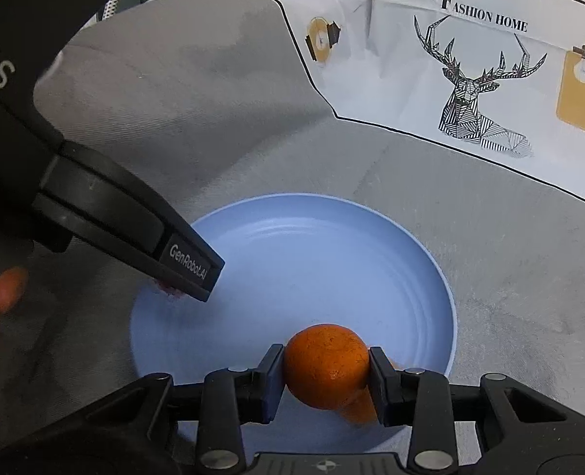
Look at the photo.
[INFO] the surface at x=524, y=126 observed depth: 38.6 cm
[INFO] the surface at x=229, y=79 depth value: 29.9 cm
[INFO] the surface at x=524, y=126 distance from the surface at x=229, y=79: 36.4 cm
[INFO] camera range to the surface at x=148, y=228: 9.4 cm
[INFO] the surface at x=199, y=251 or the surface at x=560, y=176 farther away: the surface at x=560, y=176
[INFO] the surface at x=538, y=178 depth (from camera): 34.3 cm
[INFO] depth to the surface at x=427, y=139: 39.6 cm
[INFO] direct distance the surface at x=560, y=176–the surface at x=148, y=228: 44.5 cm
